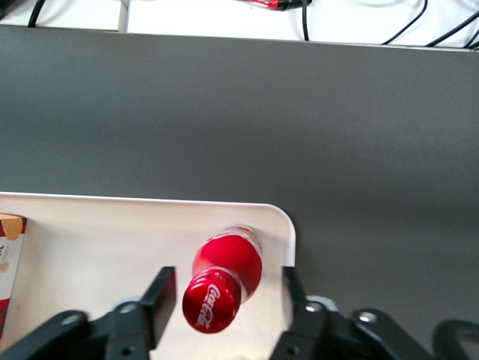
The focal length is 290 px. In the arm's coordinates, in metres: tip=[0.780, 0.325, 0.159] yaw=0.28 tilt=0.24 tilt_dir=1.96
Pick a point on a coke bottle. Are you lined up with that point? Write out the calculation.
Coke bottle: at (223, 278)
Spot straight below the gripper: (224, 279)
Error right in the image ≈ 0.001 m
Error up in the image ≈ 0.004 m
Image right, in the arm's axes = (cos(yaw), sin(yaw)) = (cos(0.28), sin(0.28)) = (0.961, 0.276)
Image up, in the arm's axes = (-sin(yaw), cos(yaw)) = (-0.276, 0.961)
Move = error right × image right + error up × image up = 0.001 × (0.961, 0.276) + 0.004 × (-0.276, 0.961) = (0.000, 0.004) m
Goal = tip + move = (0.780, 0.325) + (0.000, 0.004) = (0.780, 0.329) m
Length of the move = √(0.000² + 0.004²) = 0.004 m
Lined up (within 0.02 m)? 0.004 < 0.02, so yes
